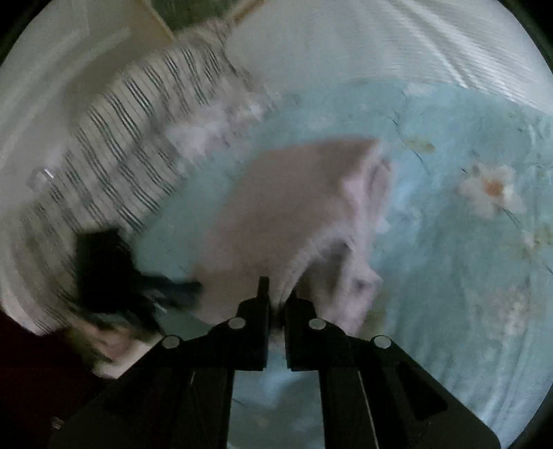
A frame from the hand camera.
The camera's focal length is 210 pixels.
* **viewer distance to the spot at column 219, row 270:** 25 centimeters.
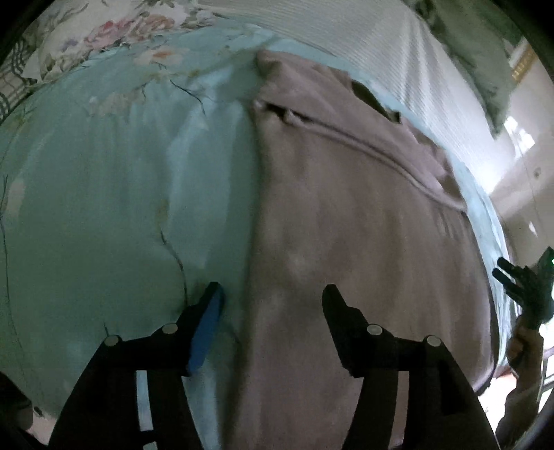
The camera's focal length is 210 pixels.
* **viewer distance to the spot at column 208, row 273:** 12 centimeters.
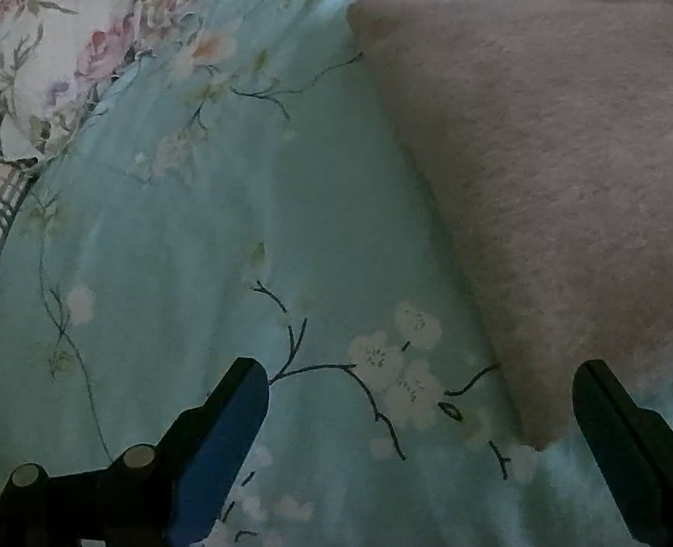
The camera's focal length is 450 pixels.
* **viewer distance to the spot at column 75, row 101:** 41 centimeters.
